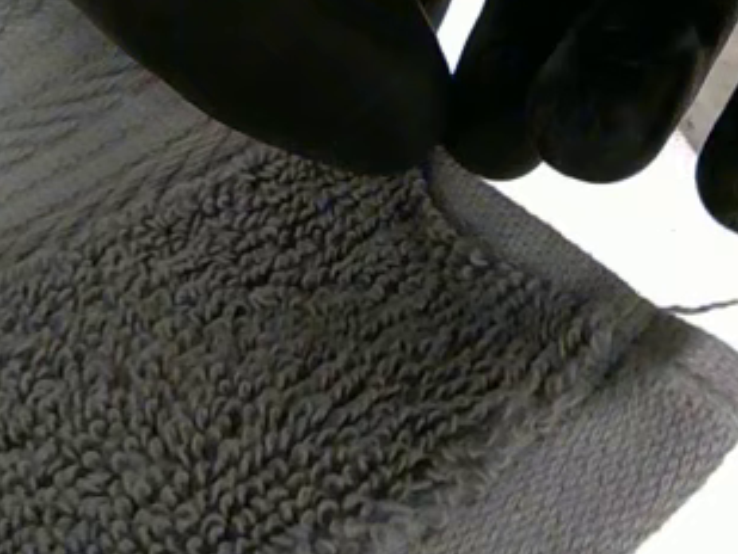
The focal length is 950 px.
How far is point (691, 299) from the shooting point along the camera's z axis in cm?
45.4

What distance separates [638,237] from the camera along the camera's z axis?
0.457m

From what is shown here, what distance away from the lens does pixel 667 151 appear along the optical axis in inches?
20.87

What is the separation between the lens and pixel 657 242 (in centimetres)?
46.5

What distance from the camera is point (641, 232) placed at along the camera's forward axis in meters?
0.461
